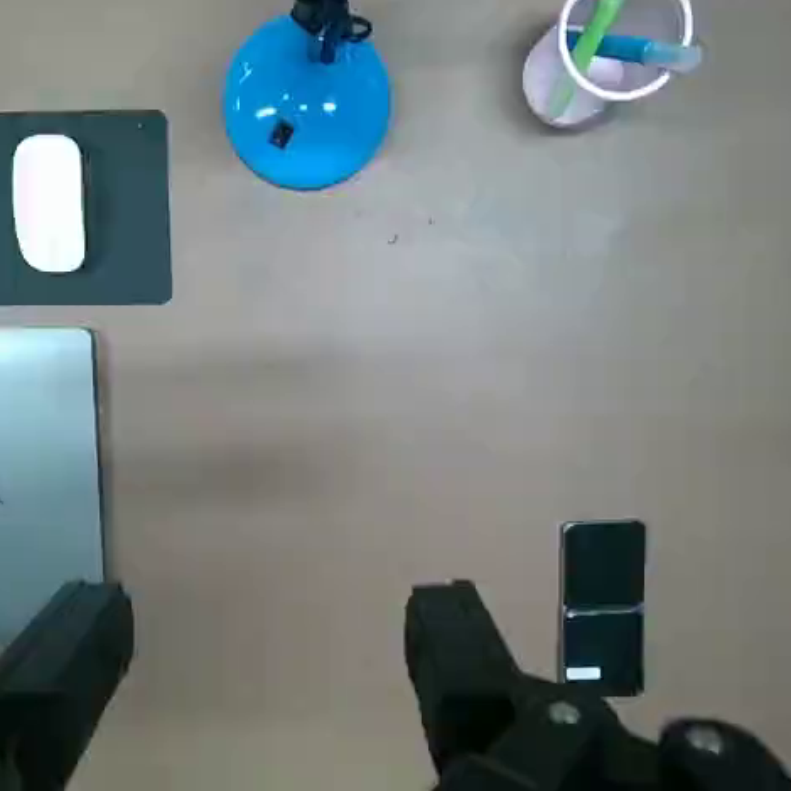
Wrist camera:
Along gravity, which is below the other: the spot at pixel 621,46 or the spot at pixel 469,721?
The spot at pixel 621,46
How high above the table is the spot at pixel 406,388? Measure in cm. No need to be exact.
0cm
